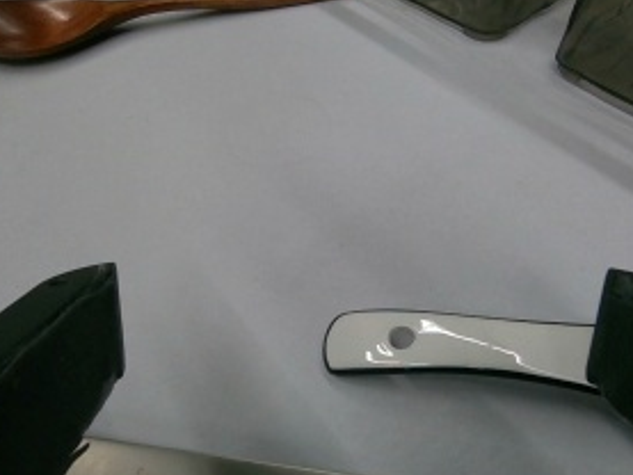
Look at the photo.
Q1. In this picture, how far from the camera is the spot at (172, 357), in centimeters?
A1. approx. 13.0 centimeters

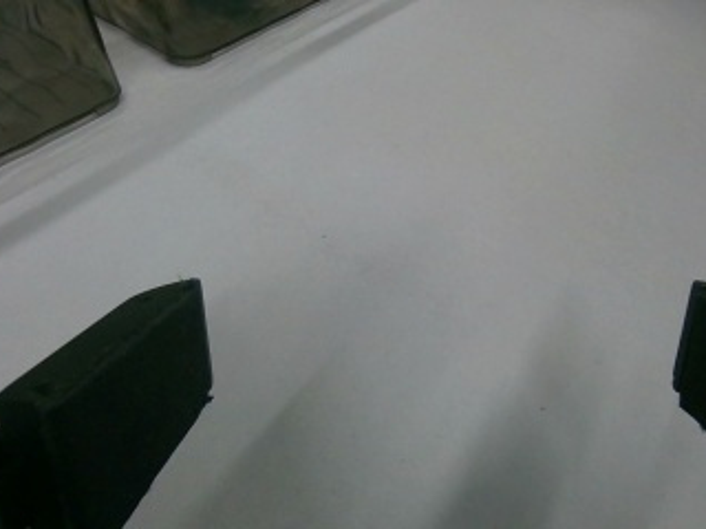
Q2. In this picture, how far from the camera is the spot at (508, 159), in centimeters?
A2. approx. 18.1 centimeters

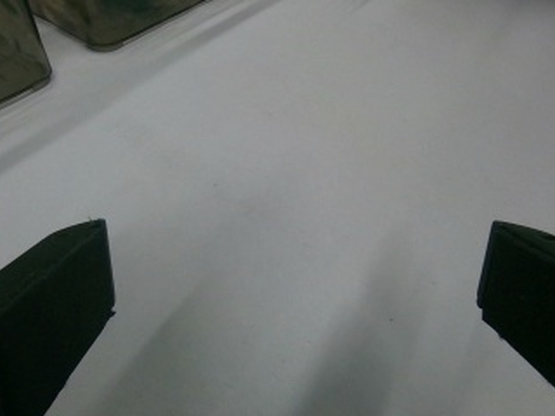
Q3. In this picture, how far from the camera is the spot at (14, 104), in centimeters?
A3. approx. 16.1 centimeters

